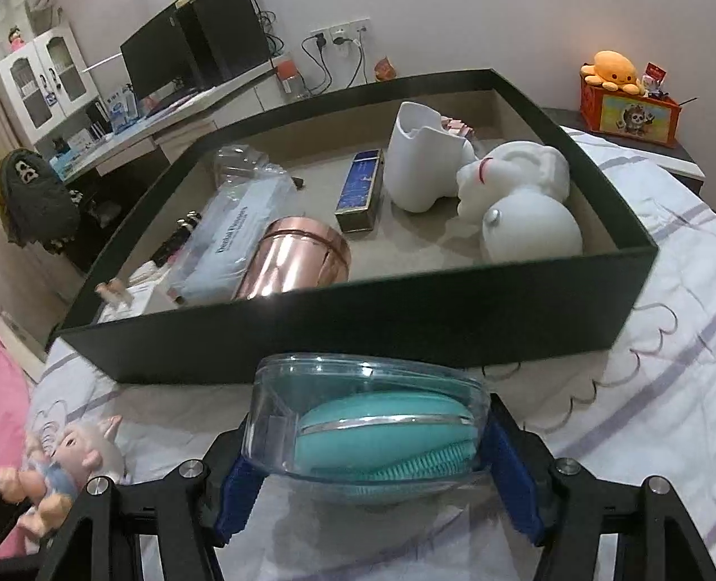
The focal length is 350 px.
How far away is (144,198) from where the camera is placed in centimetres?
22.1

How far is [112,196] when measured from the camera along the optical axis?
55.64 inches

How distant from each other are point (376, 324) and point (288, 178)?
5.64 inches

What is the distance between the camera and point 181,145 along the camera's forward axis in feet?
3.228

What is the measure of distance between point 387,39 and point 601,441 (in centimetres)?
132.3

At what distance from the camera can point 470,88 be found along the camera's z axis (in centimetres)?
23.6

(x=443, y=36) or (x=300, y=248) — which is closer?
(x=300, y=248)

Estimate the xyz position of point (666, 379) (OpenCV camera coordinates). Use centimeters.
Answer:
(12.1, 3.3, 9.2)

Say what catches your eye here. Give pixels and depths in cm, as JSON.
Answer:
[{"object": "smooth white cup-shaped holder", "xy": [422, 158], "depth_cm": 16.2}, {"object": "narrow blue rectangular case", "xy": [362, 190], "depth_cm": 19.8}, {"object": "shiny rose-gold metal cylinder", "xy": [292, 263], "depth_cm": 13.4}]

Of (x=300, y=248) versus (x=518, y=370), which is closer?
(x=518, y=370)

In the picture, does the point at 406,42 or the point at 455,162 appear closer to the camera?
the point at 455,162

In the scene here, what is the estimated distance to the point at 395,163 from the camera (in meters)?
0.180

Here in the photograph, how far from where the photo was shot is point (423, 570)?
8.0 centimetres

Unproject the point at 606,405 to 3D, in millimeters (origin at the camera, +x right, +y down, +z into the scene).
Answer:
(90, 41, 97)

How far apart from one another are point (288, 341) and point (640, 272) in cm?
11.7

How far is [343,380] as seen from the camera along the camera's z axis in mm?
83

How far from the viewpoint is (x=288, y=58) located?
1.124m

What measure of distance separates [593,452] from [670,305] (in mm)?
83
